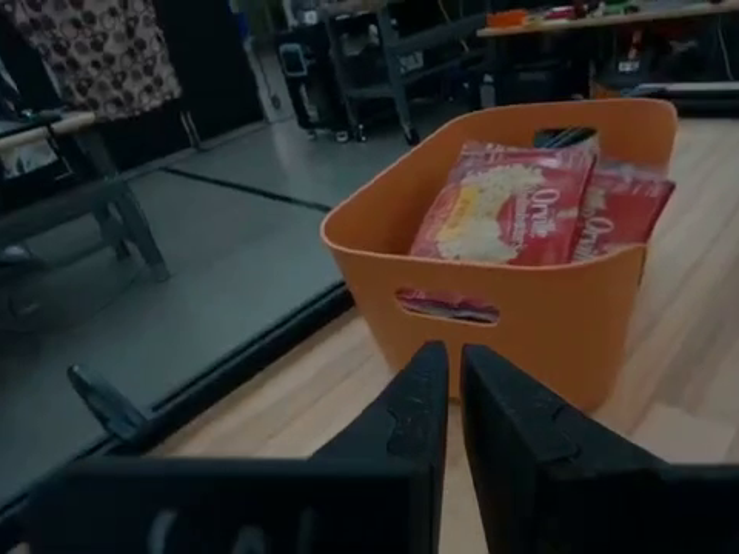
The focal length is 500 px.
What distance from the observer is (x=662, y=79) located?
250.6 centimetres

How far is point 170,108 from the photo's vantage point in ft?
16.148

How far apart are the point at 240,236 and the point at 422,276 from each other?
9.242ft

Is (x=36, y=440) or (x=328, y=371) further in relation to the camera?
(x=36, y=440)

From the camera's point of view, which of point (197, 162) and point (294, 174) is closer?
point (294, 174)

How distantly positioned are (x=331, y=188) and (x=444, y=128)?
296.3 centimetres

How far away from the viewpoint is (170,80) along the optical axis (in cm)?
477.5

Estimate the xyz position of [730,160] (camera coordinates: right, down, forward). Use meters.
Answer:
(0.403, -0.130, 0.520)

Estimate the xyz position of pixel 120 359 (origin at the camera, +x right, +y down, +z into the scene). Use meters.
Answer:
(-0.999, 0.334, 2.099)

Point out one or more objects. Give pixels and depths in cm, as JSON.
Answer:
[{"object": "bags", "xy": [527, 202], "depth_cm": 31.0}, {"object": "basket", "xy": [535, 310], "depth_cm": 23.1}]

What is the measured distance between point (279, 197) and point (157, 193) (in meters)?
1.354

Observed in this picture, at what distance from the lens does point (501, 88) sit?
298.6 centimetres

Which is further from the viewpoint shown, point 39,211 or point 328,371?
point 39,211

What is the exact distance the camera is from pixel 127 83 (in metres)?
4.582

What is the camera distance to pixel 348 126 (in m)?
4.143

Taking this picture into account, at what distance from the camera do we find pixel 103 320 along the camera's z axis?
95.26 inches

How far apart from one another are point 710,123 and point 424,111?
376.7 cm

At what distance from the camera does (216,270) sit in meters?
2.629
